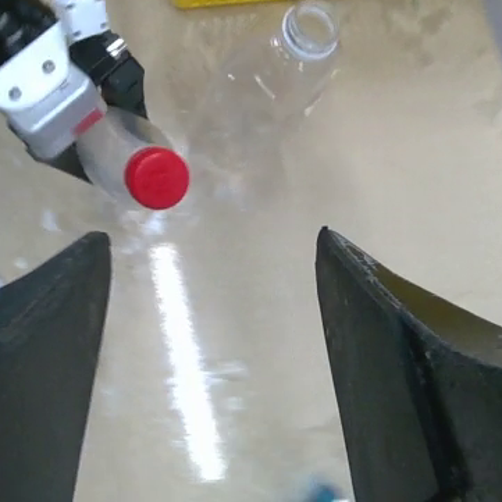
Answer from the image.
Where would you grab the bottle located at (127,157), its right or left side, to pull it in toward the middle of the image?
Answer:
right
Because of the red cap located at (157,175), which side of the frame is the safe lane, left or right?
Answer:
right
